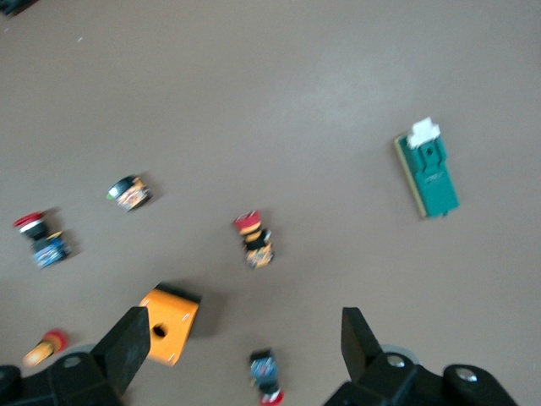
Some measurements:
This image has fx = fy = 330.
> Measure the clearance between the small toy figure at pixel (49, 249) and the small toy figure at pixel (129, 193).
8.7cm
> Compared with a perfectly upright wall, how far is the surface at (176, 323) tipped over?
89 degrees
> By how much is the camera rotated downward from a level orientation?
83 degrees
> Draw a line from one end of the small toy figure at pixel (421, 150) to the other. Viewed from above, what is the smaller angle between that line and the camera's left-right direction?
66 degrees
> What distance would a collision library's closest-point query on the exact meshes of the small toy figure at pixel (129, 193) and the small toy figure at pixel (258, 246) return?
12.9cm
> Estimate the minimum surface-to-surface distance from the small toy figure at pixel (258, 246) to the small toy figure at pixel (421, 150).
20.6cm
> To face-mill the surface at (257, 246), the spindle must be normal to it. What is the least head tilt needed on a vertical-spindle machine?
2 degrees
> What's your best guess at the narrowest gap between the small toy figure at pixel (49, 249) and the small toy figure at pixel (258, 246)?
25.9cm
